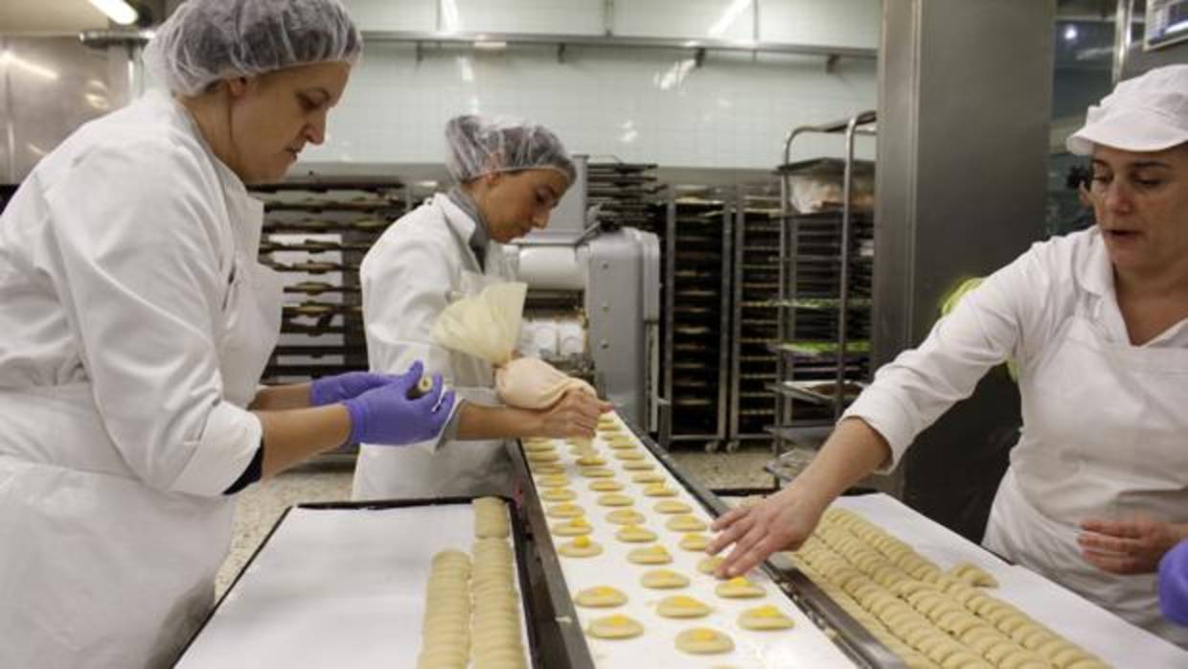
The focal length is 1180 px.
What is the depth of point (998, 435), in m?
2.942
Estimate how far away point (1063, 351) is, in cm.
183.0
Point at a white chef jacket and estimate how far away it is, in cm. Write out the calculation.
Location: (405, 338)
Endpoints: (426, 203), (431, 495)
Apparent size = sqrt((431 - 426)**2 + (495 - 203)**2) = 292 px
Real size ~ 55.9 cm
Distance from the camera = focal length * real size / apparent size = 1180 * 55.9 / 292 = 225.9 cm
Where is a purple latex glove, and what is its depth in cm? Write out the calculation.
Location: (399, 411)
Endpoints: (351, 423), (454, 398)
Apparent size = sqrt((454 - 351)**2 + (423 - 398)**2) = 106 px
Real size ~ 15.6 cm
Distance from the camera = focal length * real size / apparent size = 1180 * 15.6 / 106 = 173.7 cm
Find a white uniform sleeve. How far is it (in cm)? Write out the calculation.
Location: (152, 311)
Endpoints: (114, 149), (193, 494)
Apparent size = sqrt((193 - 114)**2 + (494 - 149)**2) = 354 px
Real size ~ 42.6 cm
Distance from the camera = focal length * real size / apparent size = 1180 * 42.6 / 354 = 142.0 cm
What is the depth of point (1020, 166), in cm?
293.6
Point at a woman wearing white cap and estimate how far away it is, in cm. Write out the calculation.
Location: (461, 268)
Endpoints: (436, 494), (490, 119)
Apparent size = sqrt((490 - 436)**2 + (494 - 119)**2) = 379 px
Real size ~ 73.0 cm
Distance from the camera = focal length * real size / apparent size = 1180 * 73.0 / 379 = 227.3 cm
